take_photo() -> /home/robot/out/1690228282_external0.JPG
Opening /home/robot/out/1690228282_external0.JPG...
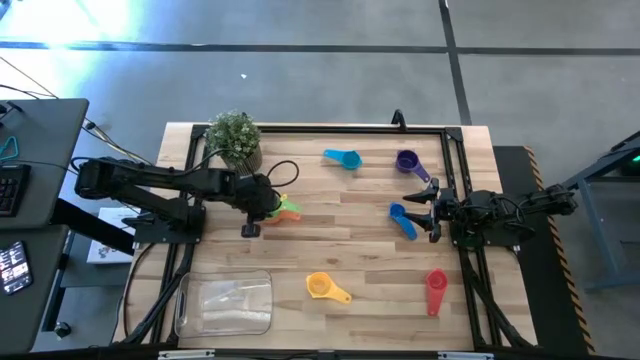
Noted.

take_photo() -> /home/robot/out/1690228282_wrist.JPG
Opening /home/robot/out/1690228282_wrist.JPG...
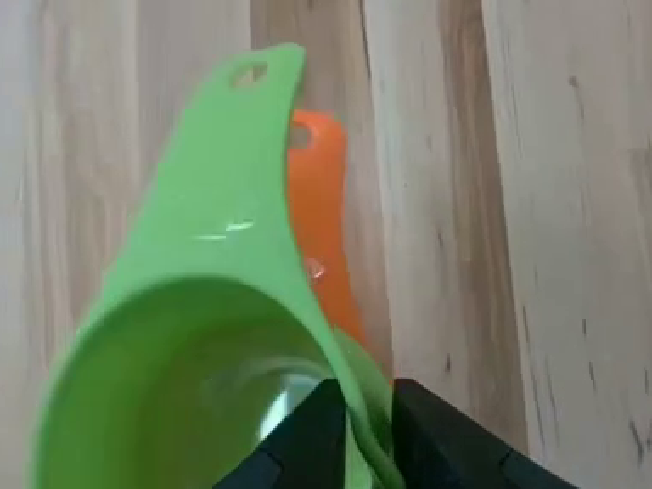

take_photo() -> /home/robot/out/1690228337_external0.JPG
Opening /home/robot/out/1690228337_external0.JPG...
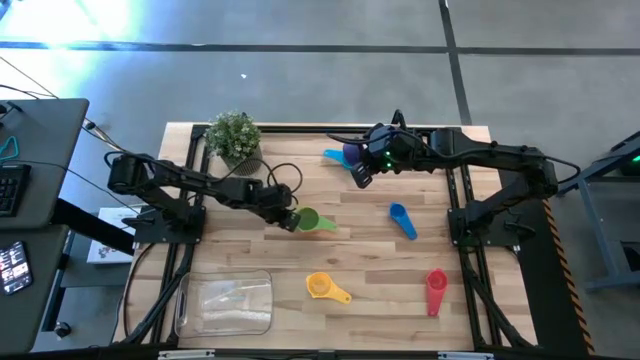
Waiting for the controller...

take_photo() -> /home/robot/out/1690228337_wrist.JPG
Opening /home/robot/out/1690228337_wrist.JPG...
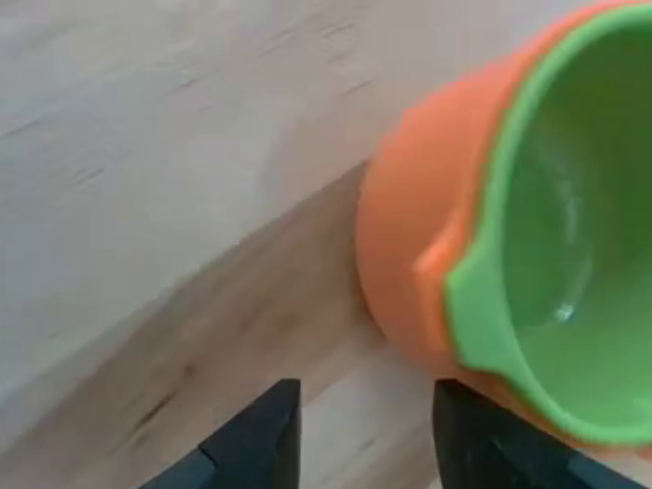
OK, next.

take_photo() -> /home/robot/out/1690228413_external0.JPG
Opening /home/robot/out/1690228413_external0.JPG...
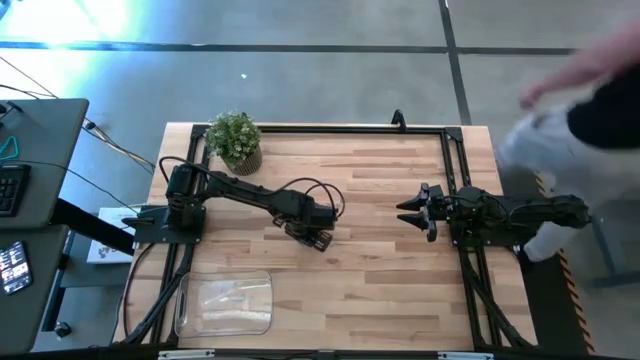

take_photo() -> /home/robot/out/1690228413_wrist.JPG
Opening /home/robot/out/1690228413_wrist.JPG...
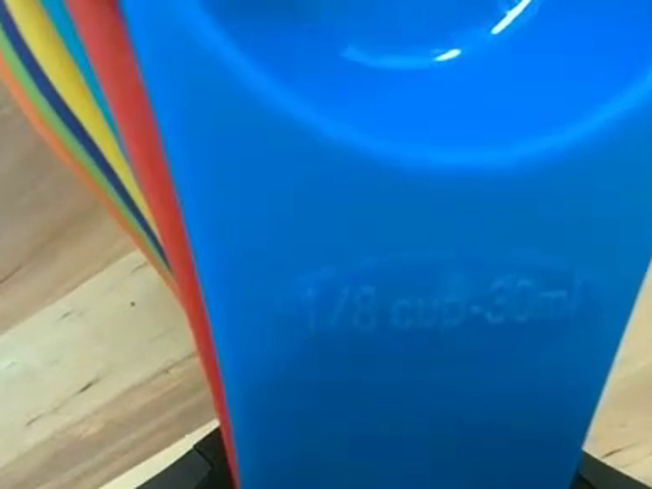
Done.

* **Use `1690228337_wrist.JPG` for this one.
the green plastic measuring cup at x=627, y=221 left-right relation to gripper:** Right.
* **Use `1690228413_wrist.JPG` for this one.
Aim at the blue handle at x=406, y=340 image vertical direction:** Up.
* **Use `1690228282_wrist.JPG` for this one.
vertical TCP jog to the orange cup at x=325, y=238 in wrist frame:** 0.5 inches up.
